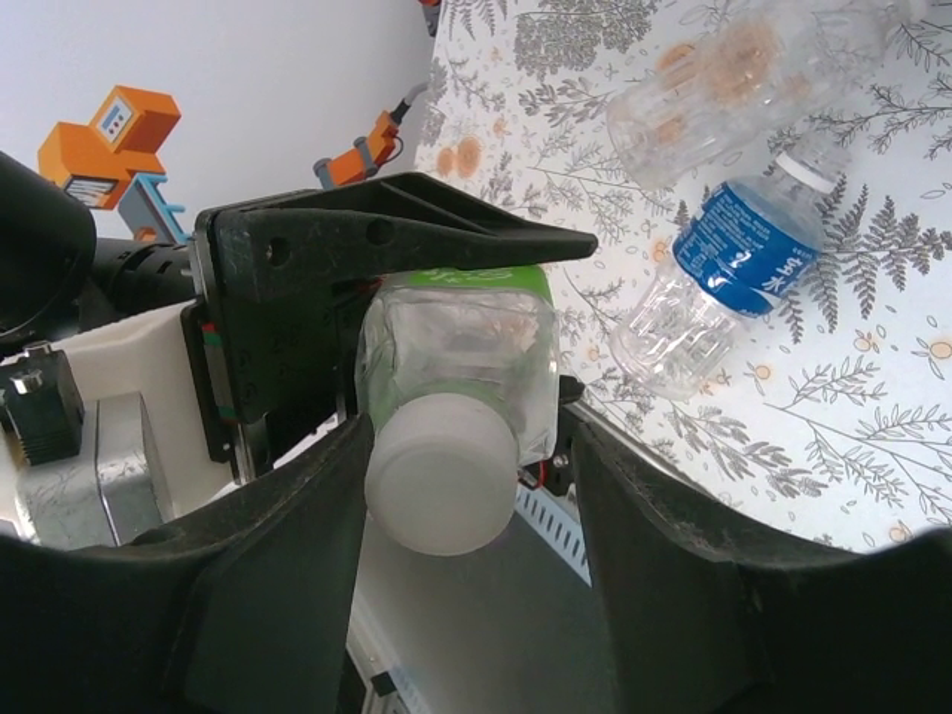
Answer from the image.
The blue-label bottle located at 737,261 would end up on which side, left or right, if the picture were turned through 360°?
right
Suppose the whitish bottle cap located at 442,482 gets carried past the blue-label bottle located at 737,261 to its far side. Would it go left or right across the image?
right
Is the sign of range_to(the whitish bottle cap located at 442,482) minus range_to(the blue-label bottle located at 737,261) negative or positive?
negative
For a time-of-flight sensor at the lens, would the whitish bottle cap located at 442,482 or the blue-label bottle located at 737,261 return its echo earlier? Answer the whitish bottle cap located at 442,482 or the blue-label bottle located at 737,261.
the whitish bottle cap
